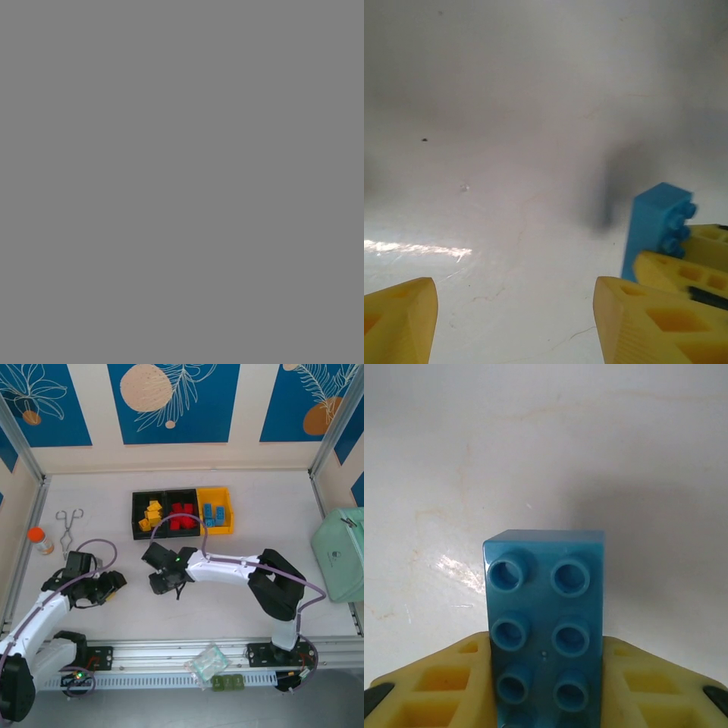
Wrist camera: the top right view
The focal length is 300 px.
the brick at (657, 227) horizontal side vs hand:
Right.
gripper advance needed to reach the brick at (657, 227):
6.7cm.
